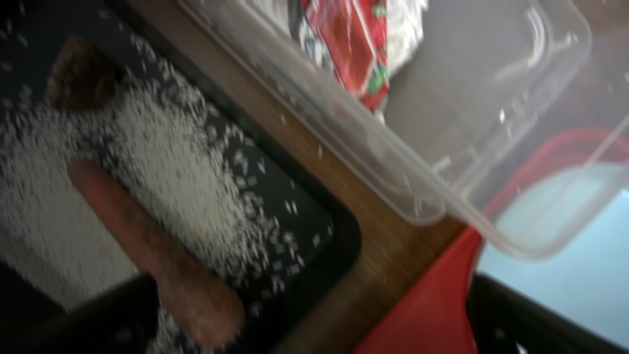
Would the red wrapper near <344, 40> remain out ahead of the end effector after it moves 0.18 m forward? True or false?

False

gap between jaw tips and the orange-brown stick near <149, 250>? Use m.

0.137 m, roughly.

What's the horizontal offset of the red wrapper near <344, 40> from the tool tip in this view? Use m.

Estimate: 0.018 m to the right.

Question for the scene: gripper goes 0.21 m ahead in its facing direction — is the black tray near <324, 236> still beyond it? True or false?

False

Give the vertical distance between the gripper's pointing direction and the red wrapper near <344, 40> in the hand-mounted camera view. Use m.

The red wrapper near <344, 40> is 0.062 m up.

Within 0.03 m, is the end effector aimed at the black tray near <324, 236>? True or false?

False

